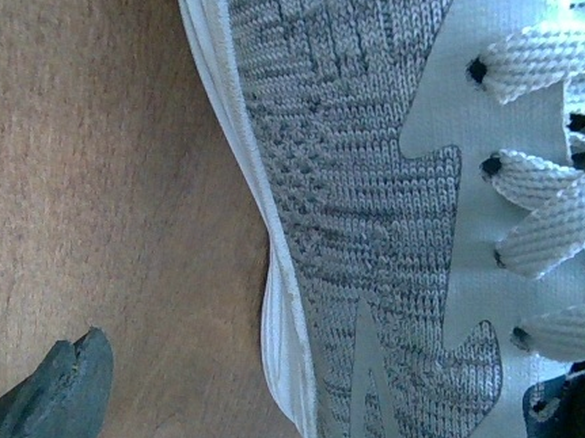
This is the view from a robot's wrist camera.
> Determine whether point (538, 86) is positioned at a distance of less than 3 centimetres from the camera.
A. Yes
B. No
B. No
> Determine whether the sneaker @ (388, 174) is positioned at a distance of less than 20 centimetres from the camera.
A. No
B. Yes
B. Yes
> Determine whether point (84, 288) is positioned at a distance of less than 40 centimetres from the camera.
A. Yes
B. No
A. Yes
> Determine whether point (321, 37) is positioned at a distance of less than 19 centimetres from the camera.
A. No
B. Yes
B. Yes
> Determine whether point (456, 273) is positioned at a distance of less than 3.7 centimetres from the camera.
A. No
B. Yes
A. No
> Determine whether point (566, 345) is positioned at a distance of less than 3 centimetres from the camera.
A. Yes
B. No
B. No
